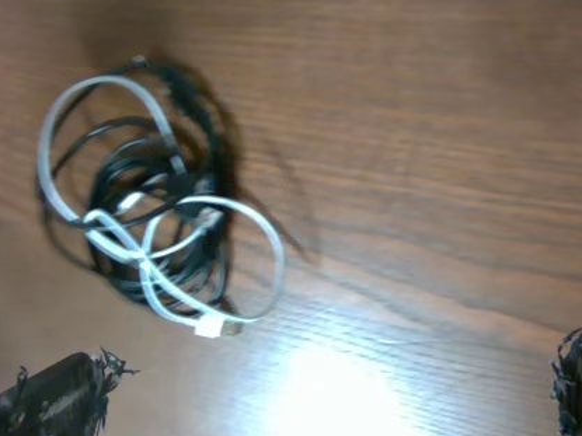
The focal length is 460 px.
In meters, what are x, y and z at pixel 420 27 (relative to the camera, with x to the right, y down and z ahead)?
(0.074, -0.110, 0.258)

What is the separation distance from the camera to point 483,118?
24.9 centimetres

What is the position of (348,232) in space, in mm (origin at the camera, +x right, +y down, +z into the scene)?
(36, 9, 282)

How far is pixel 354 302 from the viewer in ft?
0.927

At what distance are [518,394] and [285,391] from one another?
145 mm

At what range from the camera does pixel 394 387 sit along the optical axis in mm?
276

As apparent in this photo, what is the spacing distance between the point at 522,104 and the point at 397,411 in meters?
0.195

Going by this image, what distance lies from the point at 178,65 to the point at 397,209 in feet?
0.589

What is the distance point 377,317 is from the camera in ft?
0.911

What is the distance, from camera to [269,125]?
297 mm

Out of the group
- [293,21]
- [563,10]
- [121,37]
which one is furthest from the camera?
[121,37]

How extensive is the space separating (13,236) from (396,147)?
1.051ft

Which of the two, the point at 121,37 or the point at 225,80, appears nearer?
the point at 225,80

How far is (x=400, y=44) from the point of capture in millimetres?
263

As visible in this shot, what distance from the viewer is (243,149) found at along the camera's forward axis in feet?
1.000

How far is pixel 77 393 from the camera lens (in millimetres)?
88

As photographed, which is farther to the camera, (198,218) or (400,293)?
(198,218)

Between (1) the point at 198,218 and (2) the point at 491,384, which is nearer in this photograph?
(2) the point at 491,384

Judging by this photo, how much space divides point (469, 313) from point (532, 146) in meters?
0.100

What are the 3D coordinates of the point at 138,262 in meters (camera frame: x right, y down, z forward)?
(-0.103, 0.030, 0.314)

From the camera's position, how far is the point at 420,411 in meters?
0.271

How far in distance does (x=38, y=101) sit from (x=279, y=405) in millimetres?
296

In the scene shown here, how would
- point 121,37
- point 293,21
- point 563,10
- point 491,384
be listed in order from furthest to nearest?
point 121,37 > point 293,21 > point 491,384 > point 563,10
